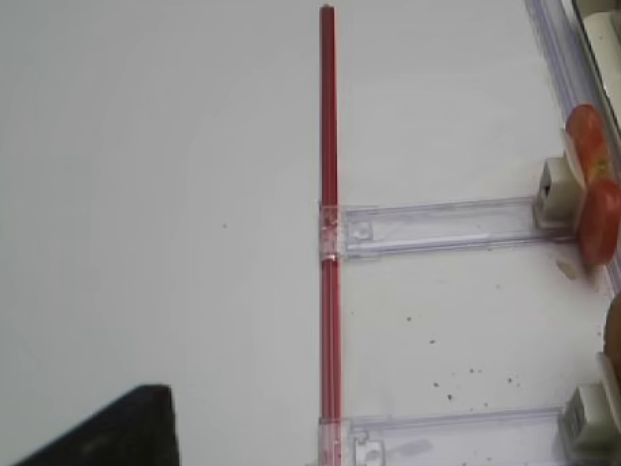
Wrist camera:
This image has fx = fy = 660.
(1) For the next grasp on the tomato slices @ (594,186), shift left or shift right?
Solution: Right.
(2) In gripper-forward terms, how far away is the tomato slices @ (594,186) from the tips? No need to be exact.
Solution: Around 24 centimeters.
